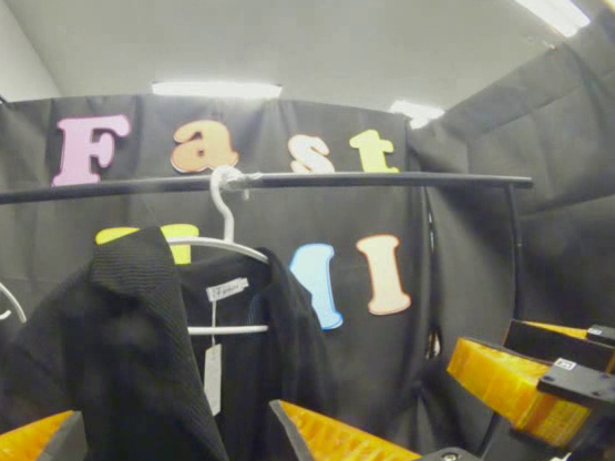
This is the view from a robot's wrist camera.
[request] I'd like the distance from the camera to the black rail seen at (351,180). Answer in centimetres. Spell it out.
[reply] forty-three centimetres
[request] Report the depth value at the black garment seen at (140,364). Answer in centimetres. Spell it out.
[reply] twenty-two centimetres
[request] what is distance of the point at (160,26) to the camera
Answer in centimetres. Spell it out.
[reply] two hundred twelve centimetres
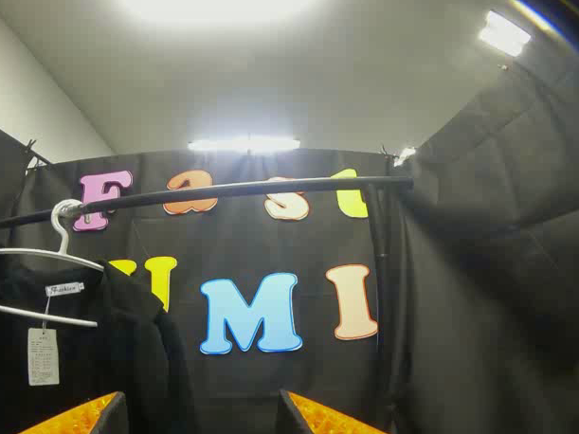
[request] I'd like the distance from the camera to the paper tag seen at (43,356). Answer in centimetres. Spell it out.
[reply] twenty-five centimetres
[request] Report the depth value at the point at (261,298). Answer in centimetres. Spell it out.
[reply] ninety-nine centimetres
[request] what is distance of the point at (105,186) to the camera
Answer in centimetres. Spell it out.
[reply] one hundred eighteen centimetres
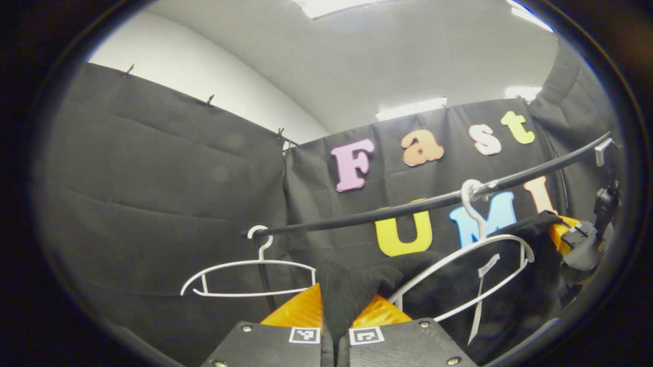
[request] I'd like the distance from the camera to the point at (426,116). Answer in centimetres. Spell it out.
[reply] one hundred four centimetres
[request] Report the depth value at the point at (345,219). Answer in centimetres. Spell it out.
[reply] thirty-one centimetres
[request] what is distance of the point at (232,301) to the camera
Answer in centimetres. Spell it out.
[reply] sixty-eight centimetres
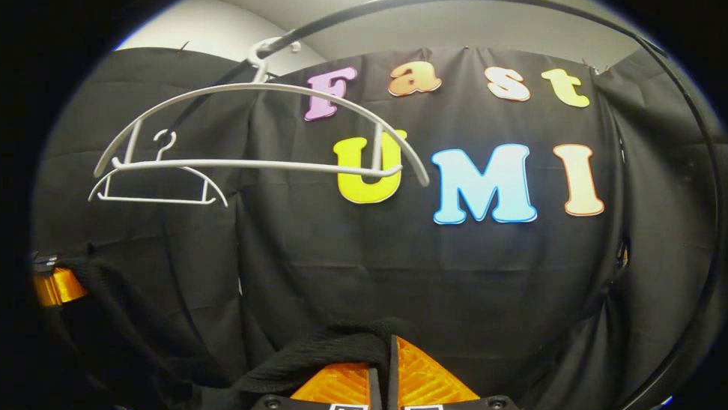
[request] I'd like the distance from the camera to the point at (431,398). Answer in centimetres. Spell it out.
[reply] six centimetres
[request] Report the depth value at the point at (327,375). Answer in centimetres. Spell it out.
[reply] eight centimetres
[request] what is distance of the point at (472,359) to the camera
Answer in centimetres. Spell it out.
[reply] sixty centimetres
